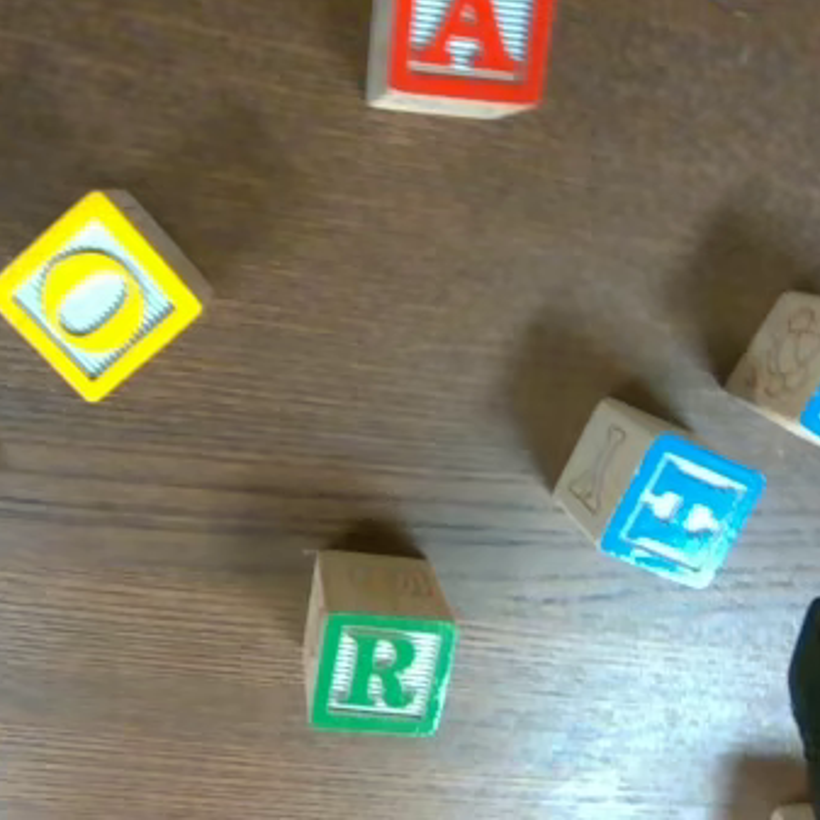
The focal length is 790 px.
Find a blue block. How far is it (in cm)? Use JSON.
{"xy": [689, 500], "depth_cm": 17.6}
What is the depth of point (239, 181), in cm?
17.9
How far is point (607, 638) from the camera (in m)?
0.22
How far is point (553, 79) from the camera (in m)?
0.18
